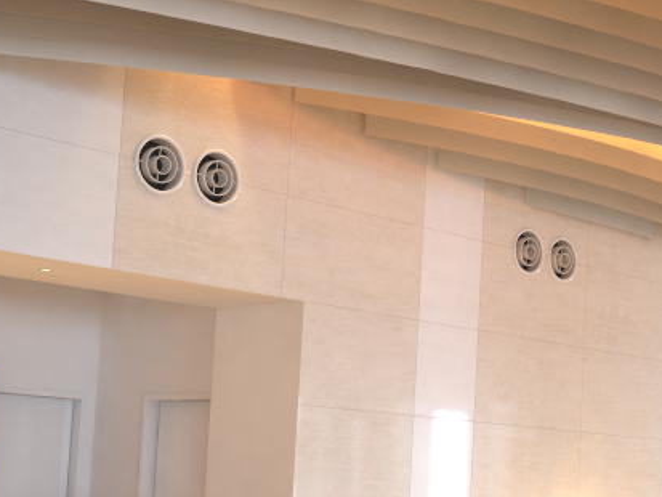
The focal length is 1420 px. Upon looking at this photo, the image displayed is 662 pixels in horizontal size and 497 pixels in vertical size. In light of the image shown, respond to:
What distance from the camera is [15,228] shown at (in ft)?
25.4

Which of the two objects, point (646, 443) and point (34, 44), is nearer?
point (34, 44)

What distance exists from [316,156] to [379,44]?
232cm

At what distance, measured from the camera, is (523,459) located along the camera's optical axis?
10.3 m

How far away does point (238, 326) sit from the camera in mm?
9467

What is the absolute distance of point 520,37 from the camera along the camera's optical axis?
6.95 meters

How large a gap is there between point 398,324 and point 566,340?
70.0 inches

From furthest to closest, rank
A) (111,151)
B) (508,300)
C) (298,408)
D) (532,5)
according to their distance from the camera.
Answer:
(508,300), (298,408), (111,151), (532,5)

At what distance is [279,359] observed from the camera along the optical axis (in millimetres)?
9100

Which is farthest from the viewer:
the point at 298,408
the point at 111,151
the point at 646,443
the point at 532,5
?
the point at 646,443

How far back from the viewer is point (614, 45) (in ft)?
23.7

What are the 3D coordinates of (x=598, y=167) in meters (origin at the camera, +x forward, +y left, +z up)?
(10.39, -1.97, 0.60)

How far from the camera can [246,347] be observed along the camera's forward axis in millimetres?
9376

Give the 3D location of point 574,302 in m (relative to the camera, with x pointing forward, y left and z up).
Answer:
(10.79, -1.87, -0.41)

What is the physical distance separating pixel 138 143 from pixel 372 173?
181 cm

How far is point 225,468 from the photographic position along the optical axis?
9.35 meters

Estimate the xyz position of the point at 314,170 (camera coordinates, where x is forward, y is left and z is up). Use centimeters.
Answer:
(916, 9, 49)

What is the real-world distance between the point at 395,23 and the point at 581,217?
14.5ft

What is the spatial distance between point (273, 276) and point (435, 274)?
142 cm

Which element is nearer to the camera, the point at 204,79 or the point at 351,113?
the point at 204,79

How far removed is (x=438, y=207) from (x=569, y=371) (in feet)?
5.94

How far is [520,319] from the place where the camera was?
10356 mm

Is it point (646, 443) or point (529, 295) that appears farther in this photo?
point (646, 443)
